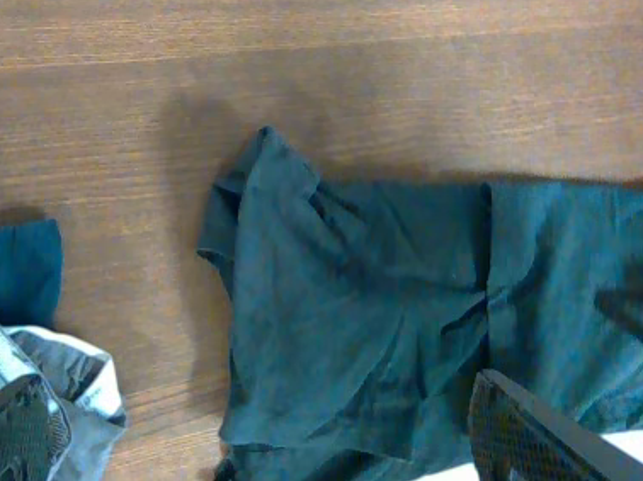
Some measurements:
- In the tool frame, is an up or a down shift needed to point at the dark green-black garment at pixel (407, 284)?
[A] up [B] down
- B
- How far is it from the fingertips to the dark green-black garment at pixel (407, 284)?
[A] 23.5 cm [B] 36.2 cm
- B
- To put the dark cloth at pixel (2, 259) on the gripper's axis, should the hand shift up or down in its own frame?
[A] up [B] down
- B
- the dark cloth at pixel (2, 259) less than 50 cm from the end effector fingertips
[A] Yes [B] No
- A
